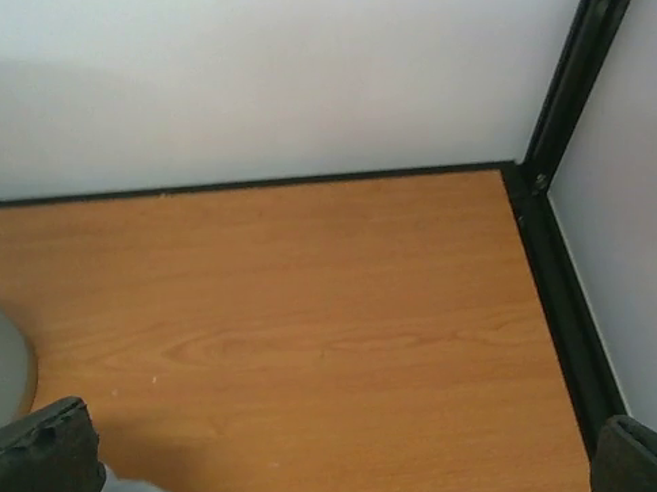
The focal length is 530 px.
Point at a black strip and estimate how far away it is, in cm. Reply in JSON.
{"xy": [576, 65], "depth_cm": 49.0}
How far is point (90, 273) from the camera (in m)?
0.538
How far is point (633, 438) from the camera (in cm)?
8.3
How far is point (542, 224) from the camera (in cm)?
57.1
